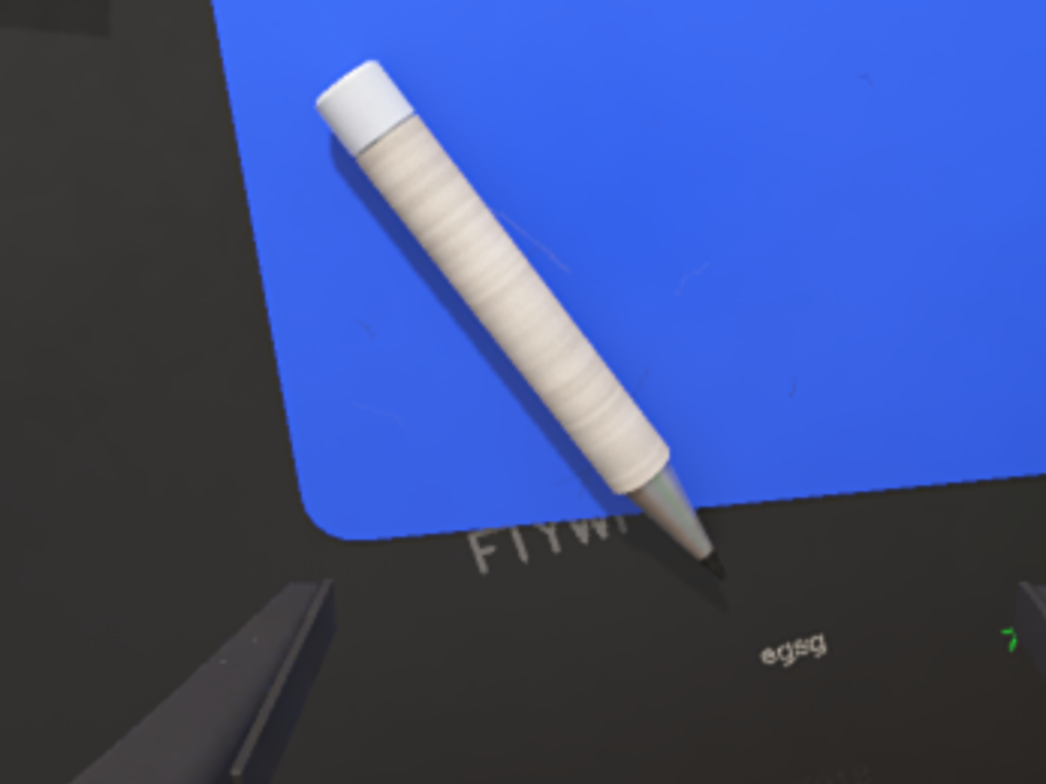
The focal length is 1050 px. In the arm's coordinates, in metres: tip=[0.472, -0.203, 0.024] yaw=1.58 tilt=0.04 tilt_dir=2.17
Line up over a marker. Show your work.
Marker: pixel (510, 300)
Going straight down, the gripper lands at: (623, 342)
Offset right in the picture ≈ -0.026 m
Offset up in the picture ≈ 0.015 m
Picture right, in the arm's axes = (cos(yaw), sin(yaw)) = (cos(1.58), sin(1.58)) = (-0.009, 1.000)
Picture up, in the arm's axes = (-sin(yaw), cos(yaw)) = (-1.000, -0.009)
Move = offset right * picture right + offset up * picture up = -0.026 * (-0.009, 1.000) + 0.015 * (-1.000, -0.009) = (-0.015, -0.026) m
New position = tip + move = (0.472, -0.203) + (-0.015, -0.026) = (0.457, -0.229) m
Distance to move = sqrt((-0.015)^2 + (-0.026)^2) = 0.030 m
Already lined up (within 0.02 m)? 0.030 >= 0.02, so no
